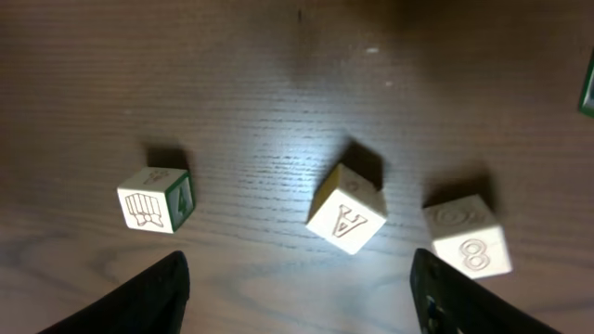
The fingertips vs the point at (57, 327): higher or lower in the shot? higher
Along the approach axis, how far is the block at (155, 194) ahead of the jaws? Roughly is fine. around 3 inches
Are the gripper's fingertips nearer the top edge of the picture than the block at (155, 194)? no
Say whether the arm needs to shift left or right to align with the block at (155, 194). left
